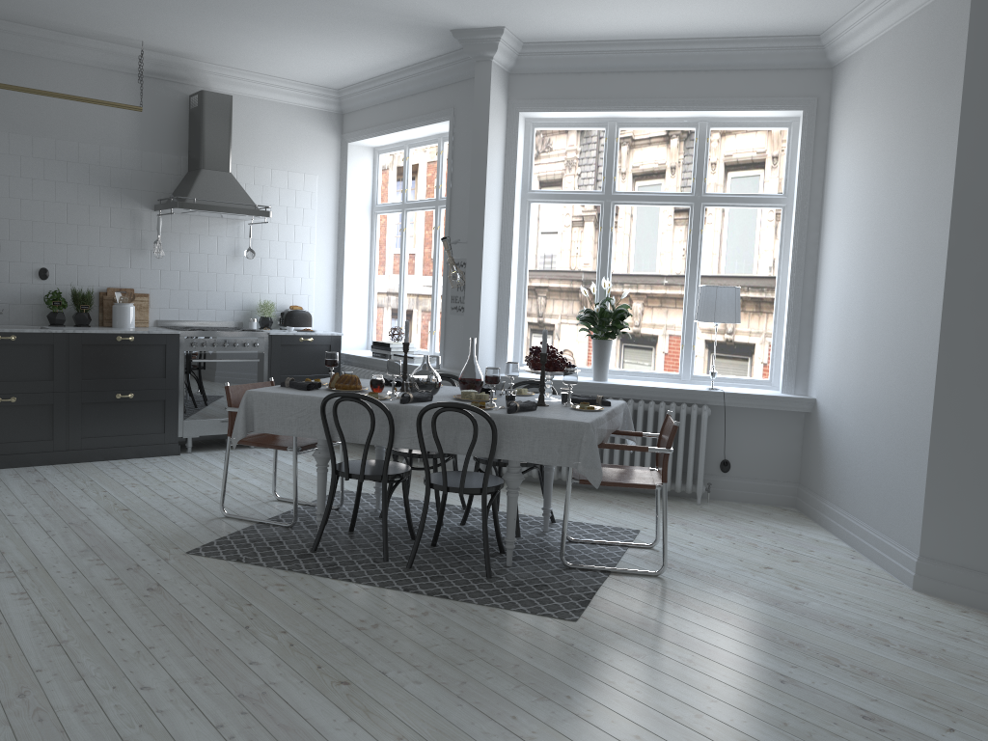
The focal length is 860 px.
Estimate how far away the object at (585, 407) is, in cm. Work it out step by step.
Opposite edges: (571, 405), (603, 409)
Real size ≈ 17.8 cm
Apparent size = √((603 - 571)² + (409 - 405)²) = 32 px
Depth = focal length × real size / apparent size = 860 × 17.8 / 32 = 478.4 cm
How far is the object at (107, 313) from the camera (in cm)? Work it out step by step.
Opposite edges: (98, 310), (149, 310)
Real size ≈ 43.4 cm
Apparent size = 149 - 98 = 51 px
Depth = focal length × real size / apparent size = 860 × 43.4 / 51 = 731.8 cm
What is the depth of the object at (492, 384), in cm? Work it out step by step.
Opposite edges: (492, 366), (492, 407)
Real size ≈ 22.3 cm
Apparent size = 407 - 366 = 41 px
Depth = focal length × real size / apparent size = 860 × 22.3 / 41 = 467.8 cm
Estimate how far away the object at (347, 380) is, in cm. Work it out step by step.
Opposite edges: (328, 385), (362, 386)
Real size ≈ 20.2 cm
Apparent size = √((362 - 328)² + (386 - 385)²) = 34 px
Depth = focal length × real size / apparent size = 860 × 20.2 / 34 = 510.9 cm
